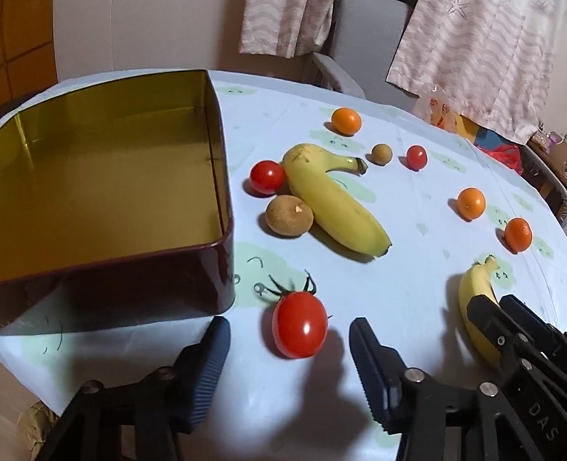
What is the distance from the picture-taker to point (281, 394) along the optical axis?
4.17 inches

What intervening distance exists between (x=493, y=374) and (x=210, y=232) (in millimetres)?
219

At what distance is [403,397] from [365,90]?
1064 millimetres

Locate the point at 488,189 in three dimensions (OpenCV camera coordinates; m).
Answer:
(0.318, -0.072, 0.320)

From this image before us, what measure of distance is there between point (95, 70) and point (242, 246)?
5.147ft

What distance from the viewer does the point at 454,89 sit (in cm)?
77.5

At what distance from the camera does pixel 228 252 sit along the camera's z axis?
9.8 cm

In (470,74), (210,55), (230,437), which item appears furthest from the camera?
(210,55)

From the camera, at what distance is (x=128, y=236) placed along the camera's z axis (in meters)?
0.151

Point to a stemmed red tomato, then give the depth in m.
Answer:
[298, 326], 0.110 m

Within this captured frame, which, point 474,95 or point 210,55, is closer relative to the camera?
point 474,95

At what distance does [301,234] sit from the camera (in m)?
0.171

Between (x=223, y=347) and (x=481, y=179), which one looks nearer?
(x=223, y=347)

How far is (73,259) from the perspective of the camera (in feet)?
0.430

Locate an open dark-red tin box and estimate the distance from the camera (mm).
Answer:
(118, 297), 92 mm

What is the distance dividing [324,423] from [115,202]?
0.647 feet

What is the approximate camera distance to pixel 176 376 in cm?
7.1

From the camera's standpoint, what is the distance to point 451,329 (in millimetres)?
143

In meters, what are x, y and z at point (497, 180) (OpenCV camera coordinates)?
(0.382, -0.100, 0.358)
